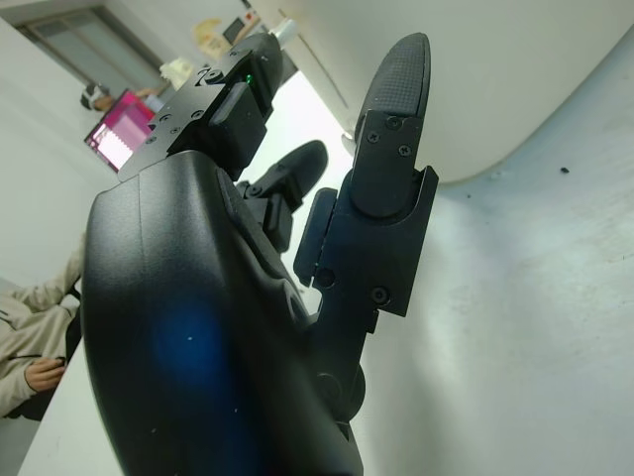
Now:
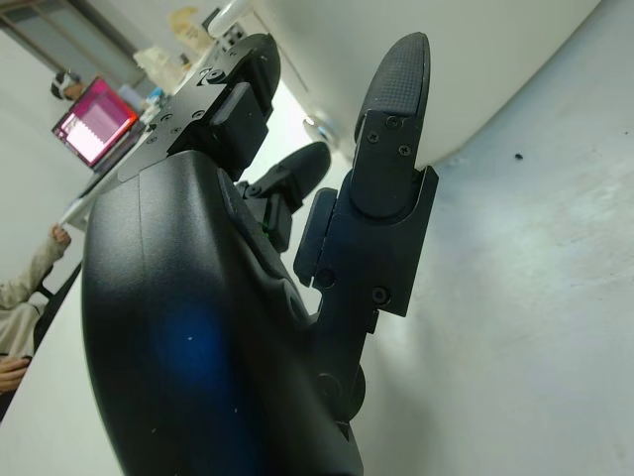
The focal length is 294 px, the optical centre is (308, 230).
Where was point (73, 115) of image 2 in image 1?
[104, 126]
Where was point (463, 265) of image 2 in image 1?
[509, 279]
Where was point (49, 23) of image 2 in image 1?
[78, 37]
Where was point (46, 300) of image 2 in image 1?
[77, 303]
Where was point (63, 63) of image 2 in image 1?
[93, 76]
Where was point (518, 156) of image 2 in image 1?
[564, 169]
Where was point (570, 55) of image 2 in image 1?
[611, 67]
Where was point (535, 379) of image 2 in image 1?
[588, 395]
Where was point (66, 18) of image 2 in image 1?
[95, 32]
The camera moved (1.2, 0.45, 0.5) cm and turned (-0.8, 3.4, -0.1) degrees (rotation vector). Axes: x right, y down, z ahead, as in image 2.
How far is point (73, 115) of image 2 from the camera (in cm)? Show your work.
In image 1: (104, 126)
Lens distortion: small
With the camera's turn undone = (104, 126) rotated by (0.8, -3.4, 0.1) degrees = (76, 116)
Shift in x = 76 - 73 = 3 px, too small to triangulate
Estimated depth: about 110.7 cm
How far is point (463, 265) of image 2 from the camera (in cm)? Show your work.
In image 1: (509, 279)
Lens distortion: small
With the camera's turn undone = (509, 279) rotated by (0.8, -3.4, 0.1) degrees = (484, 273)
Shift in x = 484 - 463 = 21 px
Pixels from centre = 484 - 308 = 176 px
Depth = (focal length * move right - pixels from centre * move ahead) / shift = (294 * 1.2 - 176 * 0.5) / 21 = (352.8 - 88) / 21 = 264.8 / 21 = 12.6 cm
